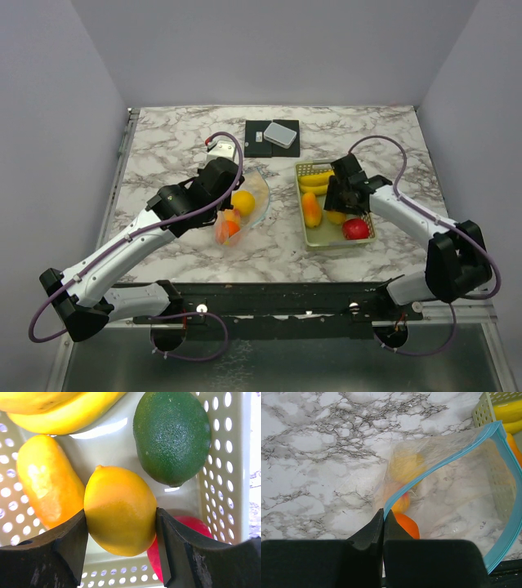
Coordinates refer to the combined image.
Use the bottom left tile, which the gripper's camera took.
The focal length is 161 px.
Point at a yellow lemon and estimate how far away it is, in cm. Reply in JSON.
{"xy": [120, 510], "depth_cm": 11.8}
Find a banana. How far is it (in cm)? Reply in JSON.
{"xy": [61, 408], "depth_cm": 13.3}
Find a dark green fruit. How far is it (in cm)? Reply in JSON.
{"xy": [171, 435], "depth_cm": 11.6}
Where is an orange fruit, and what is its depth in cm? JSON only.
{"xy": [45, 482], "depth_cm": 15.1}
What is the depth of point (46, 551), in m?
0.066
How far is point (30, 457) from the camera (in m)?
0.147
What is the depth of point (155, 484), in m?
0.196
